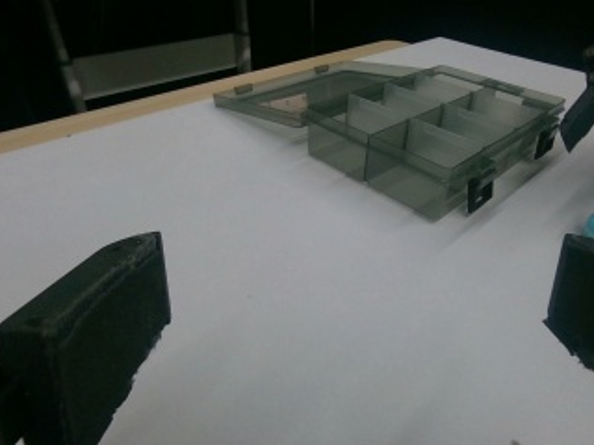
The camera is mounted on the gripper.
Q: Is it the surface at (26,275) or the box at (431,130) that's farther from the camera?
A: The box at (431,130).
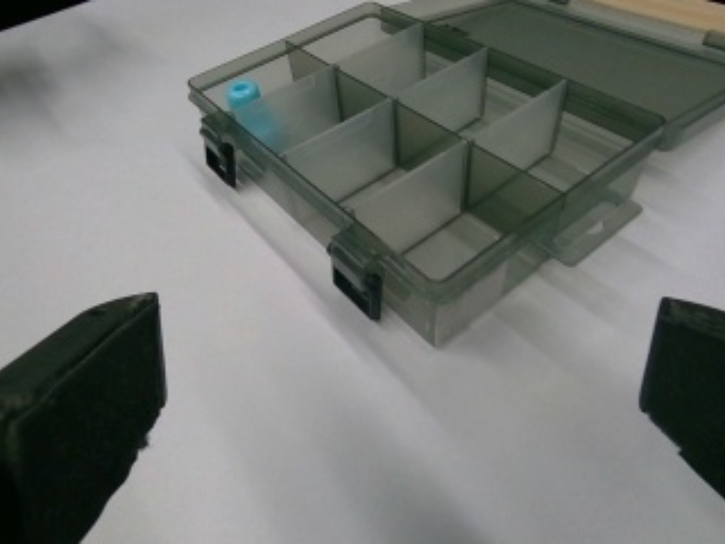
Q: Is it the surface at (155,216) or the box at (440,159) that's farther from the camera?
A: The surface at (155,216).
